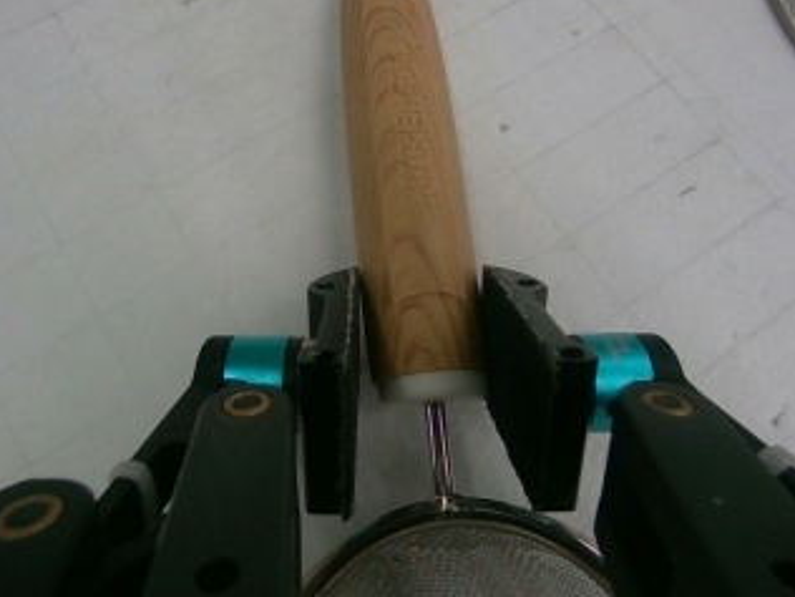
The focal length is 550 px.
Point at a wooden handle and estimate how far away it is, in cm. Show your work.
Pixel: (411, 212)
Opposite edges: (356, 201), (461, 188)
Size in the image = sqrt((461 - 356)**2 + (201 - 188)**2) = 106 px
Actual size ~ 1.9 cm
Depth = focal length * actual size / size in the image = 550 * 1.9 / 106 = 9.9 cm
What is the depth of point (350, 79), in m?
0.113
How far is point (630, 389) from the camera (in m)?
0.066
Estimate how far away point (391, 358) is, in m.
0.085
